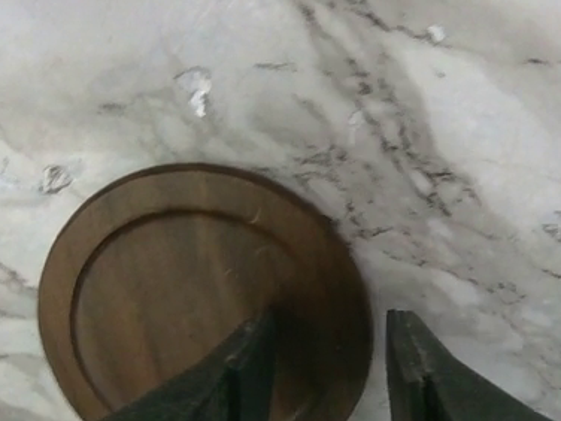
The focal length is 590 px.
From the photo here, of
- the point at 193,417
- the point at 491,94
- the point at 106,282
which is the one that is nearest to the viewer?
the point at 193,417

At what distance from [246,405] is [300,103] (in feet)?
0.258

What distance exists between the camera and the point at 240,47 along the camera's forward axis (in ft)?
0.484

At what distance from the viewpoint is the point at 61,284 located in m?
0.162

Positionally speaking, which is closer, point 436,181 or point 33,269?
point 436,181

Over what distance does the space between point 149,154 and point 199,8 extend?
0.038 m

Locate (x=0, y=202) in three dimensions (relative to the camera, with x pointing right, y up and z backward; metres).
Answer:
(-0.074, 0.002, -0.166)

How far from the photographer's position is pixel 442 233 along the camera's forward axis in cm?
14.7

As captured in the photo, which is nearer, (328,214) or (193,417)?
(193,417)

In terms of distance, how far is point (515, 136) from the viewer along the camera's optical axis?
140 millimetres

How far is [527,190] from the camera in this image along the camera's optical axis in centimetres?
14.1

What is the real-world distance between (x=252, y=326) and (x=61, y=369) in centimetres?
7.1

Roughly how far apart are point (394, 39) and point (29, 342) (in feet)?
0.426

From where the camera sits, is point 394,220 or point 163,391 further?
point 394,220

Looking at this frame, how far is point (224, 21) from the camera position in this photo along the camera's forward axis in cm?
14.7

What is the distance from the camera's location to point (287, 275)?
151 millimetres

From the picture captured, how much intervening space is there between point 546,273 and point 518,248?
1.0 cm

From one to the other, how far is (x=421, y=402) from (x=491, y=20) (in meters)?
0.094

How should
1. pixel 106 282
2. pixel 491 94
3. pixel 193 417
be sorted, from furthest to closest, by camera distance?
pixel 106 282 > pixel 491 94 > pixel 193 417

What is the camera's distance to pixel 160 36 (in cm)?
15.0

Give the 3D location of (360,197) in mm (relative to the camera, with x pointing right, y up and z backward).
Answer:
(20, 3, -149)

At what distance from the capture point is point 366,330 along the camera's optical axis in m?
0.151

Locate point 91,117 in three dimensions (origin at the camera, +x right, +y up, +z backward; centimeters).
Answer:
(-4.7, 2.3, -15.7)
